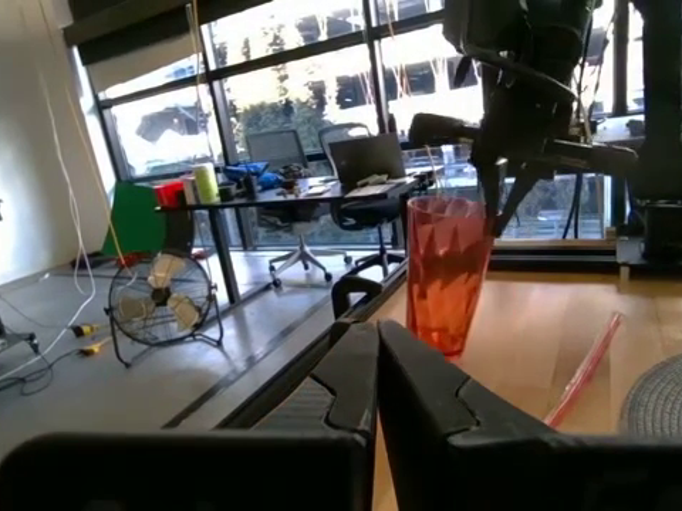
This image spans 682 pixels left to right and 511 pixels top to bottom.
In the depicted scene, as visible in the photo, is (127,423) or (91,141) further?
(91,141)

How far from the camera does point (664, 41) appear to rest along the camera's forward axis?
1.776 feet

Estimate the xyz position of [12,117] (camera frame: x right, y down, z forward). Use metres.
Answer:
(-3.175, -1.336, 4.356)

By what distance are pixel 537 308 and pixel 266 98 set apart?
148.51 inches

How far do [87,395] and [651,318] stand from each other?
8.793ft

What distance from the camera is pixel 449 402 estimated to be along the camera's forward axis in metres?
0.065

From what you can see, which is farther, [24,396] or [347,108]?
[347,108]

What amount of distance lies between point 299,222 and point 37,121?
121.49 inches

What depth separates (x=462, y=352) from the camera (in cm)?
50.5

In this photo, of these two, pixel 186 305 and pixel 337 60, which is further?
pixel 337 60

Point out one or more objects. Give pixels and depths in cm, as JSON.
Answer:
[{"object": "red cup", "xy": [448, 270], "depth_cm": 43.3}]

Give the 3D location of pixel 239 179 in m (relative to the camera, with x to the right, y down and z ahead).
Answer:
(-0.666, -0.496, 2.999)

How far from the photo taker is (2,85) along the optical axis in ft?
13.981

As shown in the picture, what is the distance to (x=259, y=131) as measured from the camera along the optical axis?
160.59 inches

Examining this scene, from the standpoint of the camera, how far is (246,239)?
4464 mm

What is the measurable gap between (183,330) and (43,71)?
3.438 m

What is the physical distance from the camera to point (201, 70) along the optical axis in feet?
13.522

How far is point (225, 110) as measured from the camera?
4.199 meters
